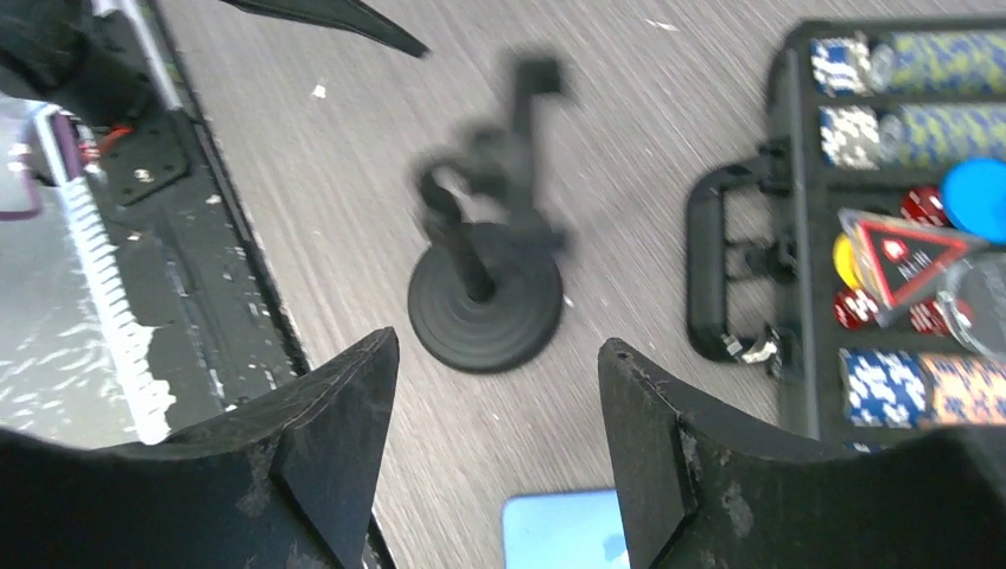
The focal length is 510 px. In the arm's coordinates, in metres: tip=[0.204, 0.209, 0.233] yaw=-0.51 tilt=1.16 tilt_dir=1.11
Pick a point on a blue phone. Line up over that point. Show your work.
Blue phone: at (564, 534)
Where the gripper would land: (537, 396)
Gap right in the picture ≈ 0.015 m
Gap up in the picture ≈ -0.089 m
Picture right, in the arm's axes = (cos(yaw), sin(yaw)) = (cos(-0.51), sin(-0.51)) = (0.873, -0.488)
Picture up, in the arm's axes = (-sin(yaw), cos(yaw)) = (0.488, 0.873)
Move = gap right × picture right + gap up × picture up = 0.015 × (0.873, -0.488) + (-0.089) × (0.488, 0.873) = (-0.030, -0.085) m
New position = tip + move = (0.204, 0.209) + (-0.030, -0.085) = (0.174, 0.124) m
Distance to move = √((-0.030)² + (-0.085)²) = 0.090 m
Already lined up (within 0.02 m)? 0.090 ≥ 0.02, so no
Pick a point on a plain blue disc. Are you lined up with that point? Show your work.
Plain blue disc: at (973, 192)
Where the gripper would land: (537, 396)
Gap right in the picture ≈ 0.259 m
Gap up in the picture ≈ 0.109 m
Picture right, in the arm's axes = (cos(yaw), sin(yaw)) = (cos(-0.51), sin(-0.51)) = (0.873, -0.488)
Picture up, in the arm's axes = (-sin(yaw), cos(yaw)) = (0.488, 0.873)
Move = gap right × picture right + gap up × picture up = 0.259 × (0.873, -0.488) + 0.109 × (0.488, 0.873) = (0.279, -0.031) m
New position = tip + move = (0.204, 0.209) + (0.279, -0.031) = (0.483, 0.178) m
Distance to move = √(0.279² + (-0.031)²) = 0.281 m
Lined up (within 0.02 m)? 0.281 ≥ 0.02, so no
